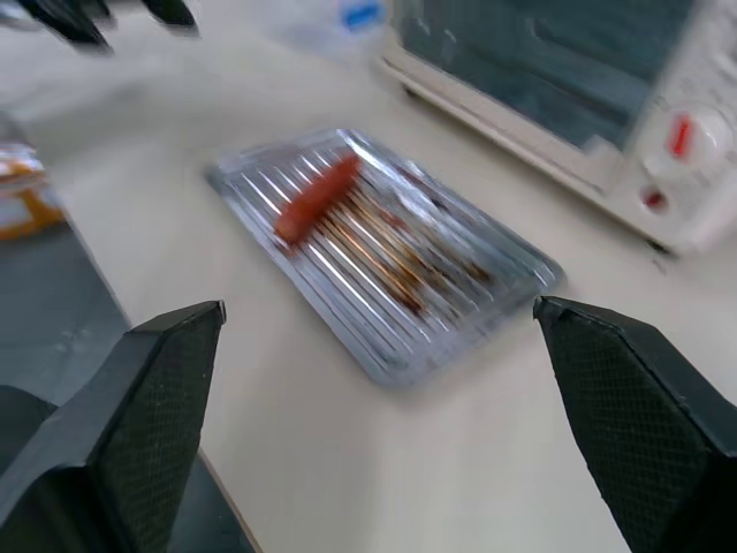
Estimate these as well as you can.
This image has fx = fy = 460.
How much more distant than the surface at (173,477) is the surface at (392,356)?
About 16.7 centimeters
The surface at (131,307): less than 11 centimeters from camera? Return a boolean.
False
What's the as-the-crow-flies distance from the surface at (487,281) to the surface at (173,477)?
About 22.9 centimeters
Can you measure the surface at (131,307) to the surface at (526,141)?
About 29.3 centimeters
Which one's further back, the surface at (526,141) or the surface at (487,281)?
The surface at (526,141)
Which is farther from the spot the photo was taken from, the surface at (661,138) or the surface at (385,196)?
The surface at (385,196)
